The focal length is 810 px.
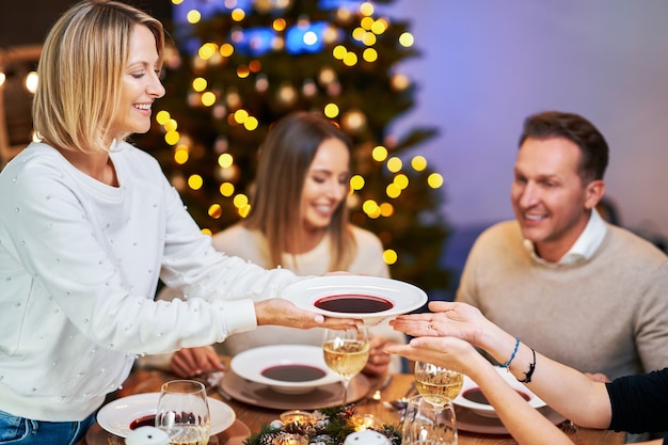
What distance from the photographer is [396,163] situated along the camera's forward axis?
14.1 feet

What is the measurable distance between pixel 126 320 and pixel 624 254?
167 centimetres

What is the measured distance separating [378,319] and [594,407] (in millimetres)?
632

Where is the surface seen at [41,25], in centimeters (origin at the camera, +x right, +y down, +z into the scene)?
(-165, -111, 456)

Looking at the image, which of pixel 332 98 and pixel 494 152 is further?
pixel 494 152

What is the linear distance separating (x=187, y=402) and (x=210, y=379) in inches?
26.3

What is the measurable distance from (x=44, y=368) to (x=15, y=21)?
128 inches

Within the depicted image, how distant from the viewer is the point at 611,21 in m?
4.75

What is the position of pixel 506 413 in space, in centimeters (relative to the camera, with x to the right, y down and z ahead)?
(37, 41, 172)

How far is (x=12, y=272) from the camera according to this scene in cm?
174

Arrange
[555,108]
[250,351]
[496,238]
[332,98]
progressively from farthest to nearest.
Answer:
[555,108], [332,98], [496,238], [250,351]

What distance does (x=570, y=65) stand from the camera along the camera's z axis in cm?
489

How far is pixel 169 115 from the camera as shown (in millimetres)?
4207

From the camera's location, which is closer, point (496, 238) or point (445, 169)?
point (496, 238)

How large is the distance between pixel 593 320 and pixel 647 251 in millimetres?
286

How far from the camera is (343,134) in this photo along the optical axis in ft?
10.1

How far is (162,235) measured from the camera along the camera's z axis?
6.70ft

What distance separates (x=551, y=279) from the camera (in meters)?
2.70

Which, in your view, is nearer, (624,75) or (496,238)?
(496,238)

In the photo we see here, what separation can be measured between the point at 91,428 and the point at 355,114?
2.64m

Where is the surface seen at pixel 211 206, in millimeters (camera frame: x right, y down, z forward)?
(-638, -84, 4219)

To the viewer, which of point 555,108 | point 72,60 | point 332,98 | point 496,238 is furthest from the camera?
point 555,108

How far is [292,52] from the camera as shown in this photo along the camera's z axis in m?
4.21
